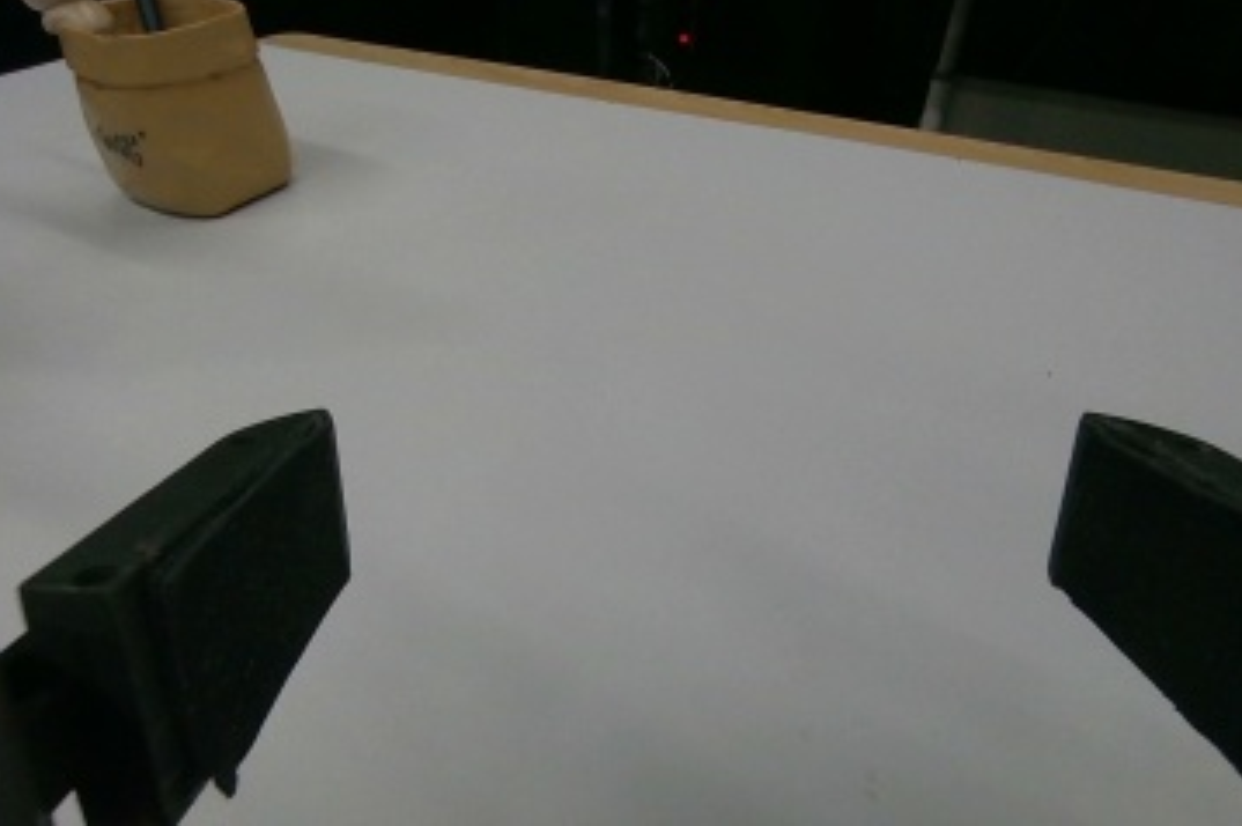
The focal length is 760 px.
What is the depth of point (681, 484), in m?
0.20
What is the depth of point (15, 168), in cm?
38.3
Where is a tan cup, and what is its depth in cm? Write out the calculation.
Pixel: (185, 123)
Edge pixels: (92, 131), (263, 74)
Size in pixels = √((263 − 92)² + (131 − 74)²) = 180 px
Actual size ≈ 7.5 cm
Distance from the camera = focal length × actual size ÷ size in pixels = 760 × 7.5 ÷ 180 = 31.7 cm
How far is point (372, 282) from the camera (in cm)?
28.9
